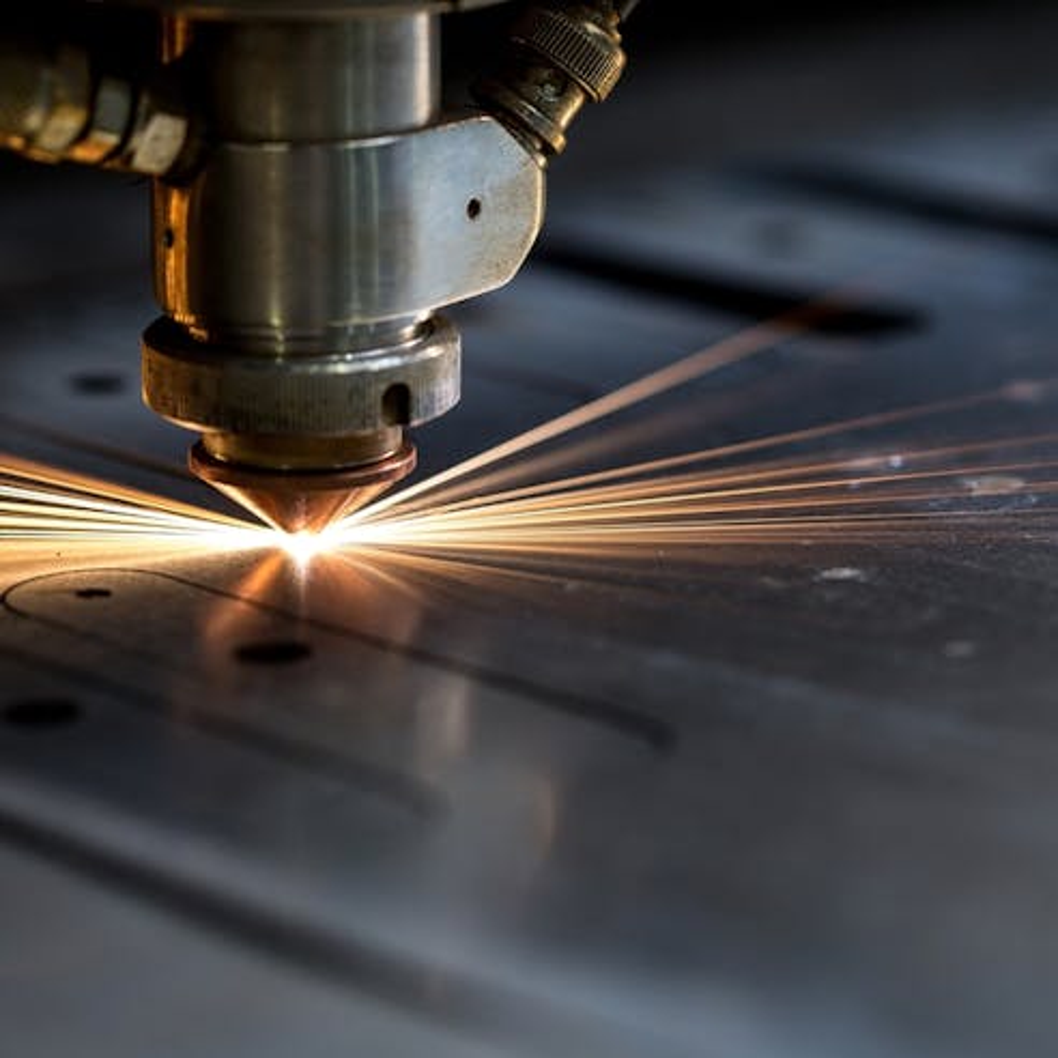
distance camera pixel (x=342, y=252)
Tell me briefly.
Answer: 0.427 m.
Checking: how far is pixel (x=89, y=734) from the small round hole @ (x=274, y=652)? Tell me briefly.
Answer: Close to 0.031 m.
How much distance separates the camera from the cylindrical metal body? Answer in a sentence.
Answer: I'd estimate 0.423 m.
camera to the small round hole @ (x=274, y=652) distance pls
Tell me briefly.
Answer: 0.437 m or so.
